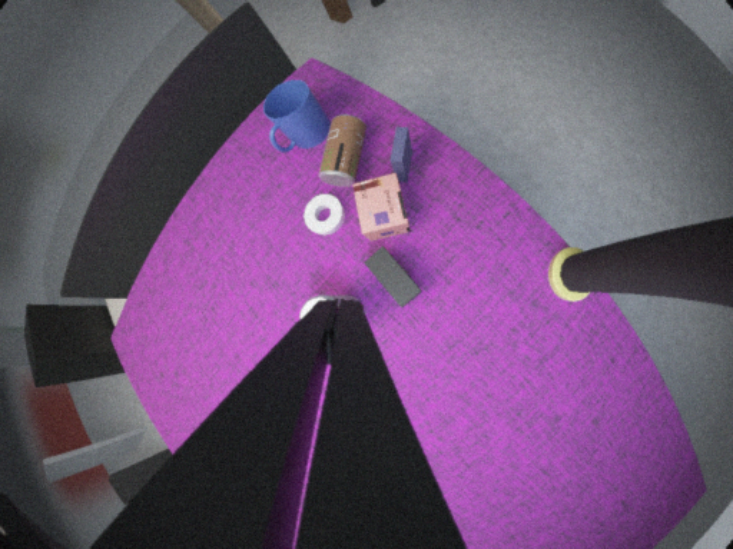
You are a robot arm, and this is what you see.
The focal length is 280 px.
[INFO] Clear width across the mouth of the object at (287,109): 89 mm
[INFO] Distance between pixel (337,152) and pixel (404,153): 115 mm
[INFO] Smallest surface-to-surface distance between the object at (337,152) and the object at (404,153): 67 mm
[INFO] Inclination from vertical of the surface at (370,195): 90 deg
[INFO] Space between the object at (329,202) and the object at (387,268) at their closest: 91 mm
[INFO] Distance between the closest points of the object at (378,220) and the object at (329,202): 36 mm
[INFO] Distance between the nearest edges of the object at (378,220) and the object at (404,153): 10 mm
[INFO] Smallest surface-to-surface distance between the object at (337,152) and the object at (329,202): 22 mm
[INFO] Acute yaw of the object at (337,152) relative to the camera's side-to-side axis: 80 deg
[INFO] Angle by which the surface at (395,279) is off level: 0 deg
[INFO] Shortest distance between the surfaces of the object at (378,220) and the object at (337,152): 19 mm
